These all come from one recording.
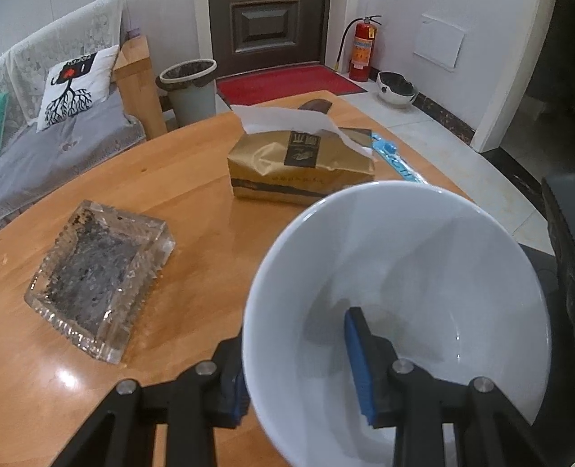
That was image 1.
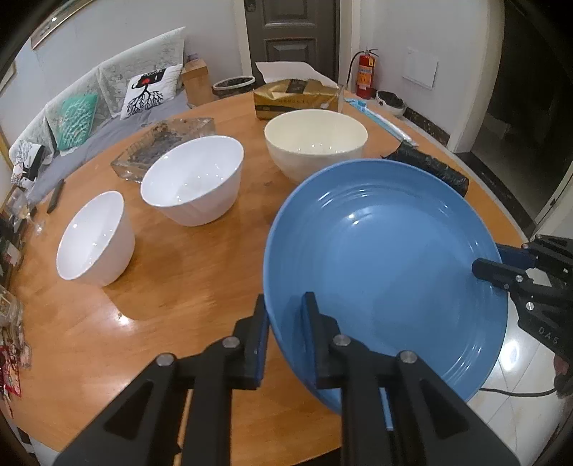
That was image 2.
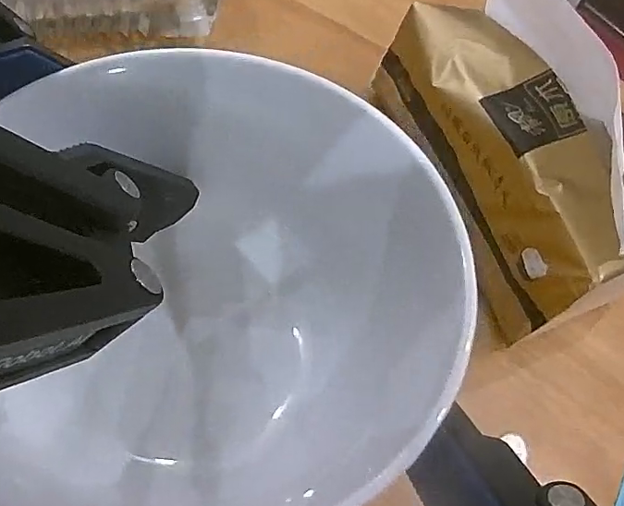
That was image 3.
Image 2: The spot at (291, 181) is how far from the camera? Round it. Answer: 27 centimetres.
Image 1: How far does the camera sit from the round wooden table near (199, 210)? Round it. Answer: 32 centimetres.
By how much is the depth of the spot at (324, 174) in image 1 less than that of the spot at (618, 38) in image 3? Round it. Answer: 130 centimetres.
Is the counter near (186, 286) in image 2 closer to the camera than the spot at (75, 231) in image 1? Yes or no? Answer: Yes.
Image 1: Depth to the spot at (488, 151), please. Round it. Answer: 125 centimetres.
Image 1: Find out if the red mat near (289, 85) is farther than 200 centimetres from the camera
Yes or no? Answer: No.
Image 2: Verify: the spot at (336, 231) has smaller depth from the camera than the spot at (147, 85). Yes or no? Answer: Yes.
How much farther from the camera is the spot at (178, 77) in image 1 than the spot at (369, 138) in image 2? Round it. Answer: 83 centimetres.
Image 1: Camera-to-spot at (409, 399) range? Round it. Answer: 6 centimetres.
